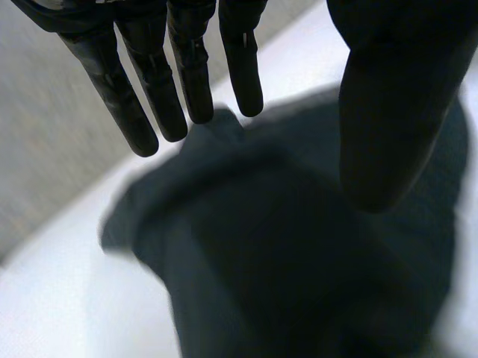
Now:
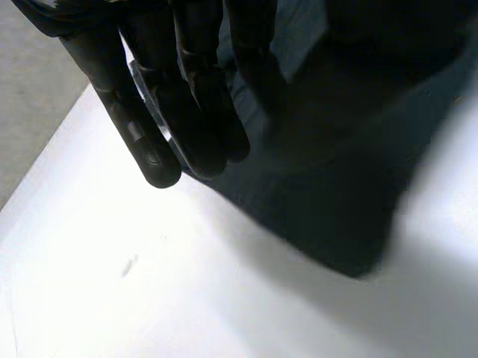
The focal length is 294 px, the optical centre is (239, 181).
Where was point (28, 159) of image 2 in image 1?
[73, 195]
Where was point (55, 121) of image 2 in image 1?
[110, 166]
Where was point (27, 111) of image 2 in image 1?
[88, 151]
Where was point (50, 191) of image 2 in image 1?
[74, 240]
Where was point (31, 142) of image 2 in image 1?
[81, 180]
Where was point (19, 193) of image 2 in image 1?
[52, 226]
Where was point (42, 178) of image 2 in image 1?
[75, 221]
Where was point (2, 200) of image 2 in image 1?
[36, 228]
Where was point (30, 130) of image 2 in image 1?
[84, 169]
